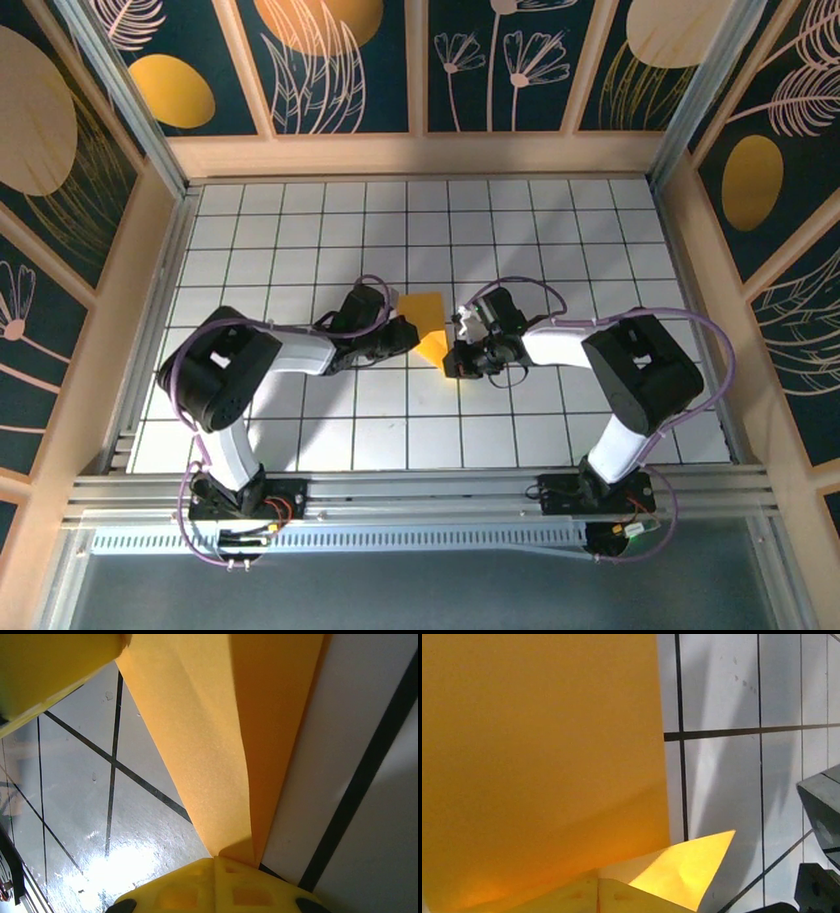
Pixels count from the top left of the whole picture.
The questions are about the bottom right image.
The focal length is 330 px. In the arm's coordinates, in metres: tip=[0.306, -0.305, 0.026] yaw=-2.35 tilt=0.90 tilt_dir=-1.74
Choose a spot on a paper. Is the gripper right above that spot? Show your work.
Paper: at (527, 738)
Going straight down, the gripper lands at: (561, 882)
Gap right in the picture ≈ -0.013 m
Gap up in the picture ≈ 0.045 m
Picture right, in the arm's axes = (cos(yaw), sin(yaw)) = (cos(-2.35), sin(-2.35)) = (-0.703, -0.711)
Picture up, in the arm's axes = (-sin(yaw), cos(yaw)) = (0.711, -0.703)
Move = gap right × picture right + gap up × picture up = -0.013 × (-0.703, -0.711) + 0.045 × (0.711, -0.703) = (0.041, -0.022) m
New position = tip + move = (0.306, -0.305) + (0.041, -0.022) = (0.347, -0.327) m
Length of the move = √(0.041² + (-0.022)²) = 0.047 m
Lined up (within 0.02 m)? 0.047 ≥ 0.02, so no
